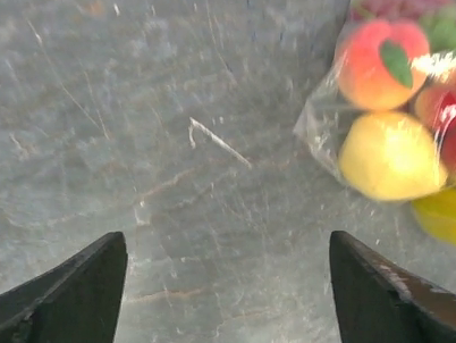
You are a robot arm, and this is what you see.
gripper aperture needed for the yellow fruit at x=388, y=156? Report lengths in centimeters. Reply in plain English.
The span of the yellow fruit at x=388, y=156 from edge to edge is 7.6 cm.
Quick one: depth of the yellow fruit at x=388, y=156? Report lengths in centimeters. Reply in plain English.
From where the picture was taken, the yellow fruit at x=388, y=156 is about 35.0 cm away.
